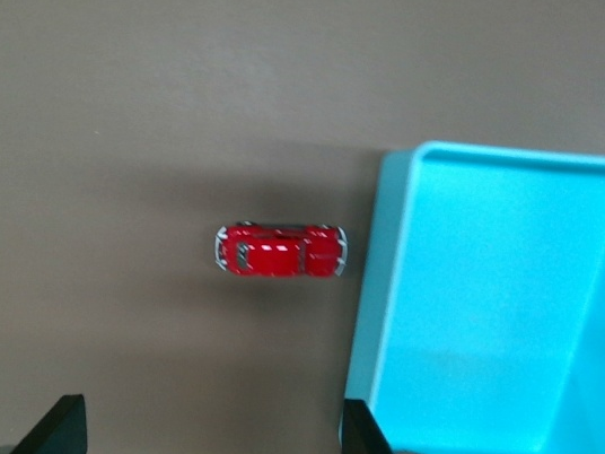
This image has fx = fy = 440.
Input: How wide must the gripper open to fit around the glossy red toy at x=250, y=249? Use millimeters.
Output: I'd say 44 millimeters.
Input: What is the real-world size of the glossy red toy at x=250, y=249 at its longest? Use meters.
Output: About 0.117 meters.
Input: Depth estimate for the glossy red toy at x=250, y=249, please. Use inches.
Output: Looks like 14.6 inches.
